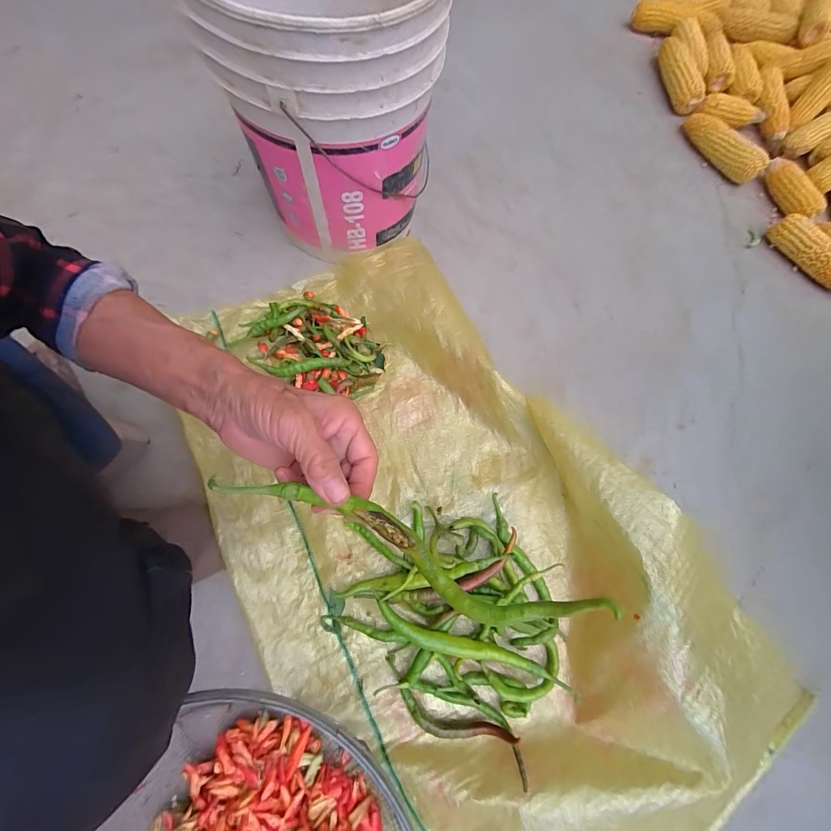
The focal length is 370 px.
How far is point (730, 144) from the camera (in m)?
0.767
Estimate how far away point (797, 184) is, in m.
0.745
